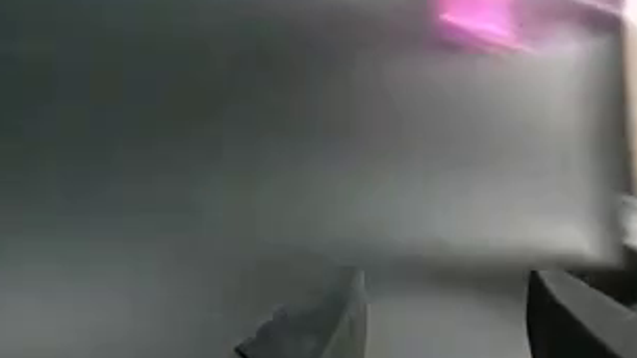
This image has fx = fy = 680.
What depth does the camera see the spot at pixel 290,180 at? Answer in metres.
~0.329 m.

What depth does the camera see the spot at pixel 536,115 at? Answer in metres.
~0.551 m.

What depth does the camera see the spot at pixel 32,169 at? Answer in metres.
~0.238 m.

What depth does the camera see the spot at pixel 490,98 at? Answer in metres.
~0.492 m.

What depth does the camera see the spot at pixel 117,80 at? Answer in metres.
~0.265 m.

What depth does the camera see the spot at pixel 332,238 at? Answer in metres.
~0.348 m.

